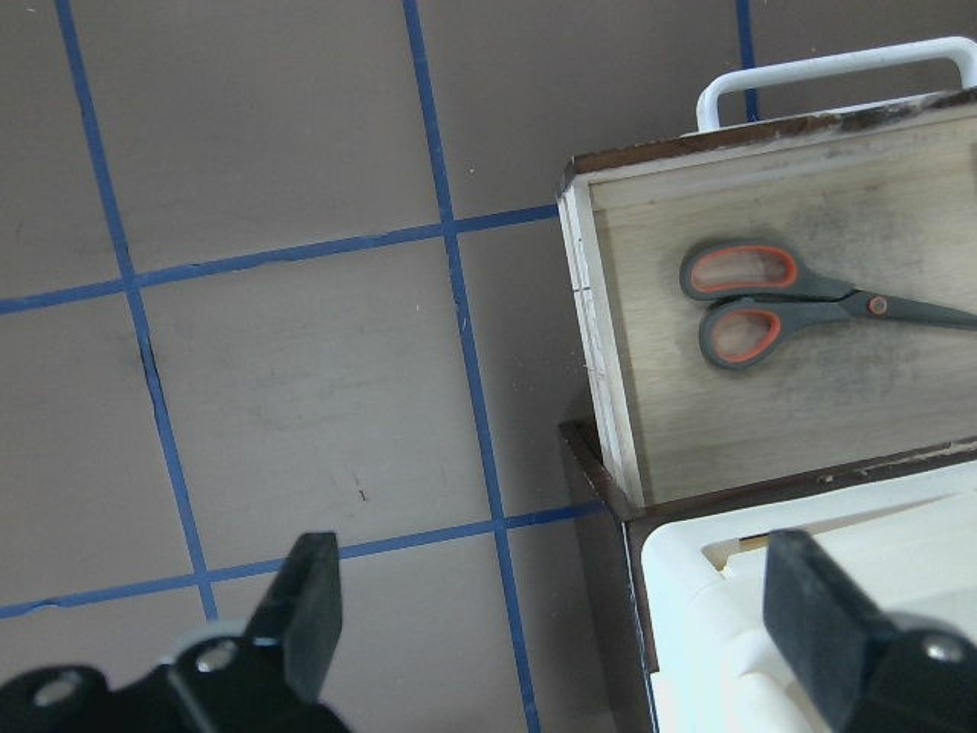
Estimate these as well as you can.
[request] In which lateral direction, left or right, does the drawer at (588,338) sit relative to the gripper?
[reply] Right.
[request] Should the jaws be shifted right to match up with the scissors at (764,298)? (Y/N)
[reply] Y.
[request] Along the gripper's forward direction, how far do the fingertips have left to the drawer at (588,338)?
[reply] ~10.2 in.
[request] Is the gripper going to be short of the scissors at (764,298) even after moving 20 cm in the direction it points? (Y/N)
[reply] Y.
